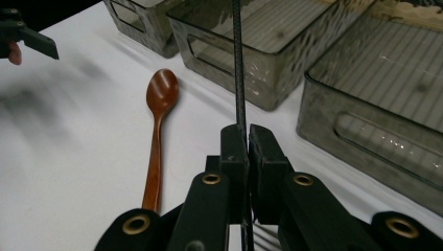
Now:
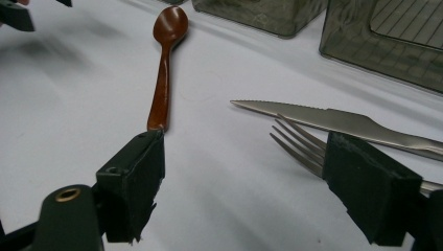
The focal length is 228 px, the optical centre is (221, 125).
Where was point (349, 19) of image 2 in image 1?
[318, 119]
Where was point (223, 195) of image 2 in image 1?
out of view
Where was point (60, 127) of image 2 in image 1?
[64, 202]
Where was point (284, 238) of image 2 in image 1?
out of view
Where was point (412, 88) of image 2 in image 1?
[371, 180]
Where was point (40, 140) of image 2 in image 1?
[47, 217]
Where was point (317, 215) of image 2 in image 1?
out of view
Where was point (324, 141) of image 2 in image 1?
hidden
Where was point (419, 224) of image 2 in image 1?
on the gripper
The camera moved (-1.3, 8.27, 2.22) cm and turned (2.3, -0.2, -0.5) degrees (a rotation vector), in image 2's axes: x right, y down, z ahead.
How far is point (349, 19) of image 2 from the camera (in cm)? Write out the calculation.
Same point in image 1: (318, 119)
Lens distortion: small
Corrected for the turn = (318, 119) rotated by (-2.3, 0.2, 0.5) degrees = (319, 129)
Disparity in y = 129 - 19 = 110 px
Pixels from centre = 129 - 125 = 4 px
Depth = (focal length * move down - pixels from centre * move ahead) / disparity = (228 * 8.27 - 4 * 2.22) / 110 = (1885.56 - 8.88) / 110 = 1876.68 / 110 = 17.1 cm
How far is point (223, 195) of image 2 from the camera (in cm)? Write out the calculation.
Same point in image 1: out of view, so can't triangulate
Estimated depth ~ 13.7 cm
